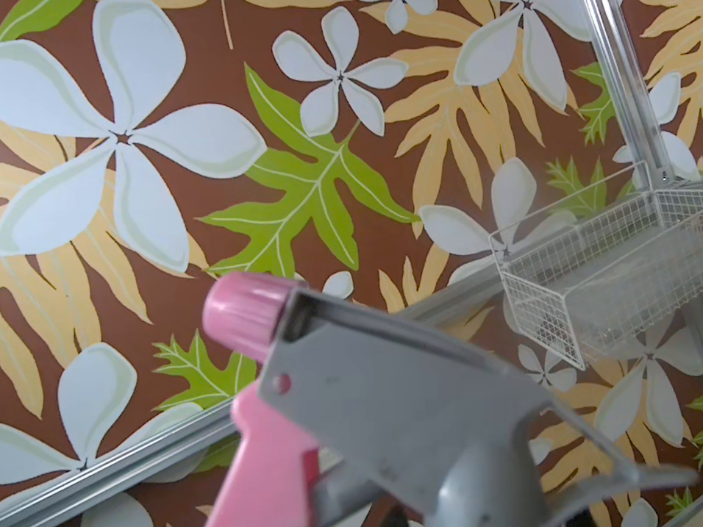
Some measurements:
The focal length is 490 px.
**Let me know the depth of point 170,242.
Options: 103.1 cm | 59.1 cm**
59.1 cm

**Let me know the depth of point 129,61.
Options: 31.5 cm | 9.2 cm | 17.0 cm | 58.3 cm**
58.3 cm

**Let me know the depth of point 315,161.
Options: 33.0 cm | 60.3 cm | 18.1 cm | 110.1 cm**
60.3 cm

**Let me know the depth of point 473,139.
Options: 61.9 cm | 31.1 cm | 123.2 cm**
61.9 cm

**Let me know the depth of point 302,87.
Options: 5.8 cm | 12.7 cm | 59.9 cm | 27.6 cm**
59.9 cm

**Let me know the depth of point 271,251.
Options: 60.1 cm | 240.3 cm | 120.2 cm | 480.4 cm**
60.1 cm

